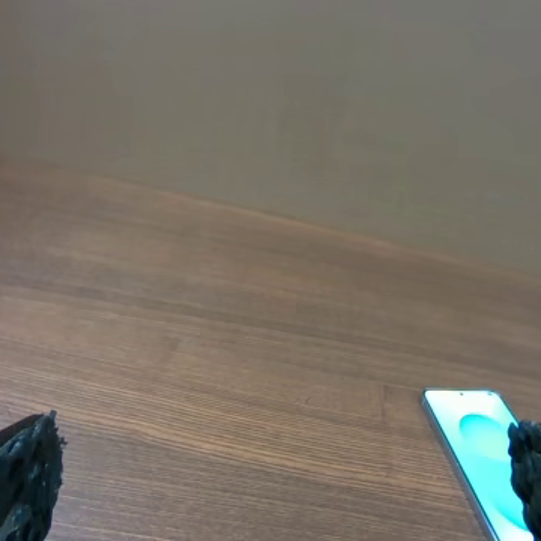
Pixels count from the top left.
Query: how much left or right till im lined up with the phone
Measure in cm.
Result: right 13.2
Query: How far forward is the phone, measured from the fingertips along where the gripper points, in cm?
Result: 21.2
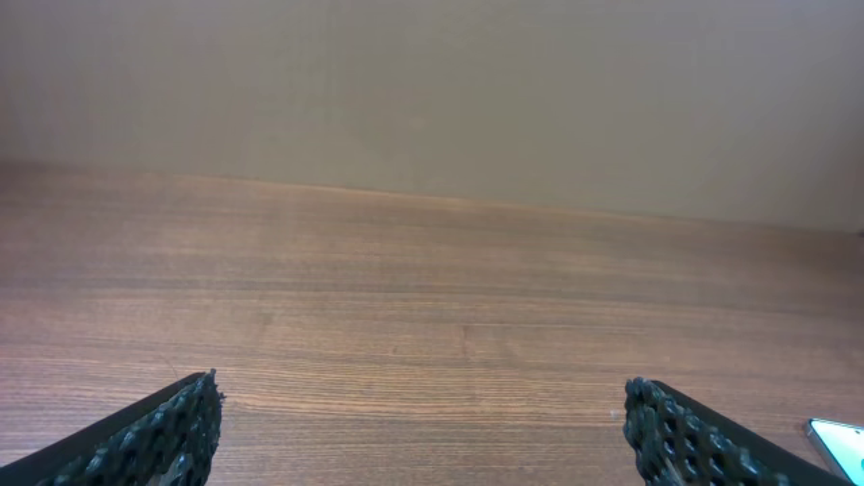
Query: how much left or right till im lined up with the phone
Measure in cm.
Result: right 29.5
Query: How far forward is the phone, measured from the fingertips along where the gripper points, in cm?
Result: 15.3
